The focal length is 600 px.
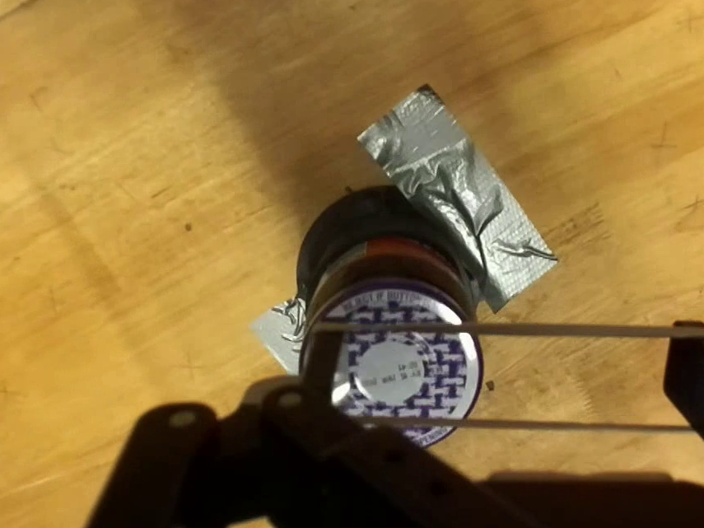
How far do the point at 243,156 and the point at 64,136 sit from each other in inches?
3.80

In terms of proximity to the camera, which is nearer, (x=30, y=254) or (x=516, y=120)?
(x=516, y=120)

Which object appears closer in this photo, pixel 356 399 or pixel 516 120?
pixel 356 399

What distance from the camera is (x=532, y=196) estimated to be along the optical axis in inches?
13.10

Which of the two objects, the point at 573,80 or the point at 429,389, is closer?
the point at 429,389

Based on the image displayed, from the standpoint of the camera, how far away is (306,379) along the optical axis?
12.5cm

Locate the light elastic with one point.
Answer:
(566, 331)

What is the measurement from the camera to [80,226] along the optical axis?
1.152 ft

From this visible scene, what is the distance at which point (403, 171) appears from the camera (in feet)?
1.09

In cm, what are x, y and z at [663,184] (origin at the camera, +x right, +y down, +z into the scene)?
(17.5, -4.4, 32.7)

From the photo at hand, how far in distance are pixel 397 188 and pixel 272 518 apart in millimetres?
238

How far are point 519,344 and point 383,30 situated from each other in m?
0.19

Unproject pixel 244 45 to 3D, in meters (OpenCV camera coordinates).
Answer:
(-0.056, -0.116, 0.323)

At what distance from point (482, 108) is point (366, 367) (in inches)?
6.90

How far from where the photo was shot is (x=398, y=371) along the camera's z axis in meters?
0.21

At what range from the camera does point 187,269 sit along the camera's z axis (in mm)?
354

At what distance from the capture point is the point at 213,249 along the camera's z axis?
1.149ft

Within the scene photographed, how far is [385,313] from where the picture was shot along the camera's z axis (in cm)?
21.1
